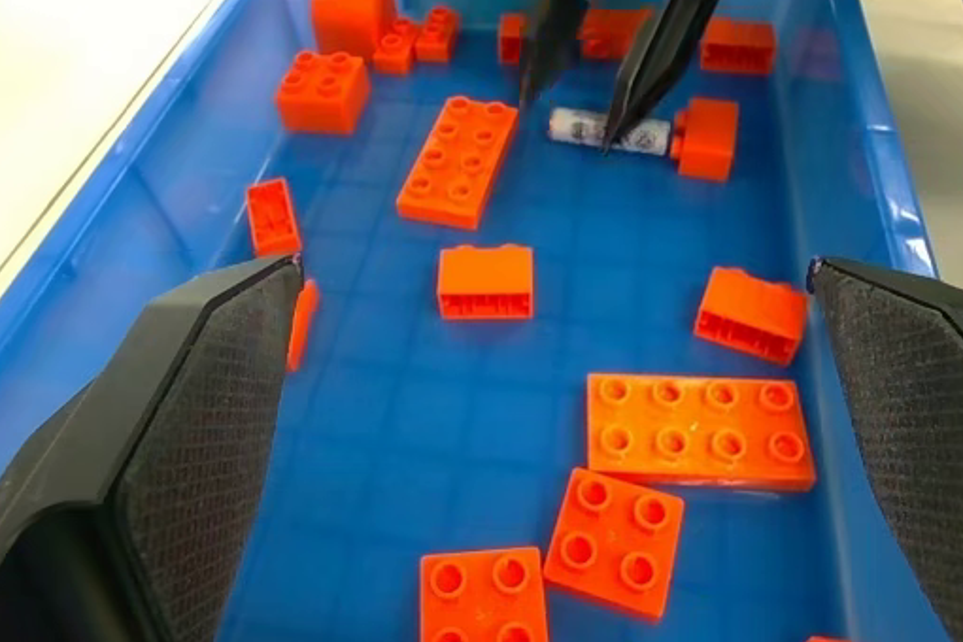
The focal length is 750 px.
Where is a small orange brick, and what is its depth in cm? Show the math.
Position in the image: (703, 138)
Opposite edges: (674, 135), (736, 142)
Size in pixels = √((736 − 674)² + (142 − 135)²) = 62 px
Actual size ≈ 2.3 cm
Depth = focal length × actual size ÷ size in pixels = 750 × 2.3 ÷ 62 = 27.8 cm
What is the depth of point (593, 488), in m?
0.195
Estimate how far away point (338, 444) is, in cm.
21.9
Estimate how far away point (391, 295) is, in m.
0.254
